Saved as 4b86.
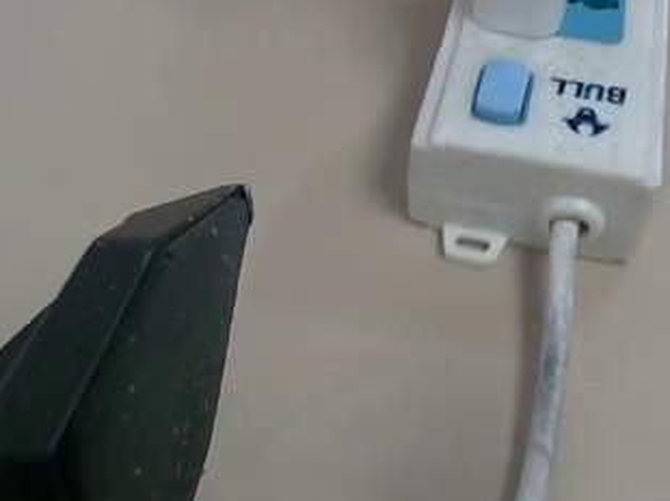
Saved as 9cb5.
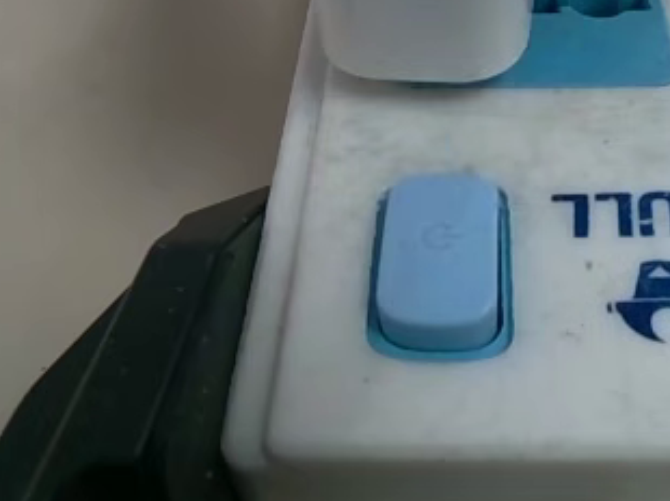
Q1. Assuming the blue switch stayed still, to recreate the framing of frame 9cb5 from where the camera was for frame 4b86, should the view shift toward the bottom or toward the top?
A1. Toward the top.

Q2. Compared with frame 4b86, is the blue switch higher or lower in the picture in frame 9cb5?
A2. Lower.

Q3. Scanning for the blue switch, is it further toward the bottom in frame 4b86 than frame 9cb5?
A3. No.

